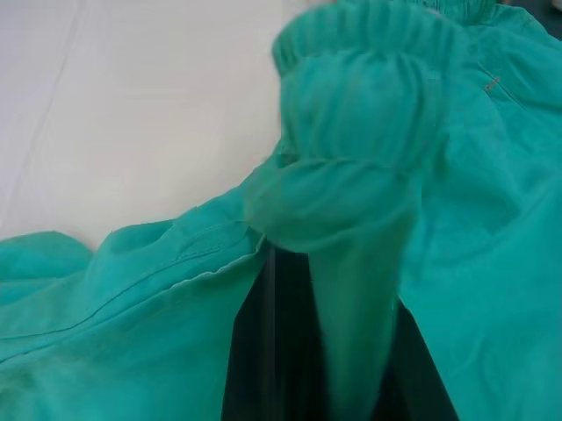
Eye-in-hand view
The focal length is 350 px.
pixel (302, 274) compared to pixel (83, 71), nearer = pixel (302, 274)
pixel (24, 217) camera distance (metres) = 0.265
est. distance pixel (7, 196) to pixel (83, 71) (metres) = 0.142
